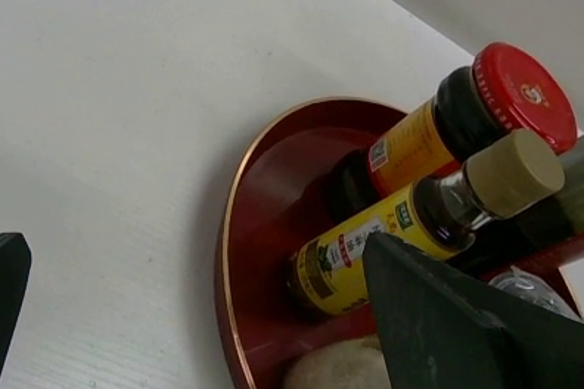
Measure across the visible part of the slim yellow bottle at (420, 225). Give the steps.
Actual span ≈ 14.6 cm
Edges: (294, 294), (554, 153)
Span in pixels = √((554 − 294)² + (294 − 153)²) = 296 px
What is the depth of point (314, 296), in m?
0.306
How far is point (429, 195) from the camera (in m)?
0.248
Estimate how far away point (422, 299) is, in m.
0.109
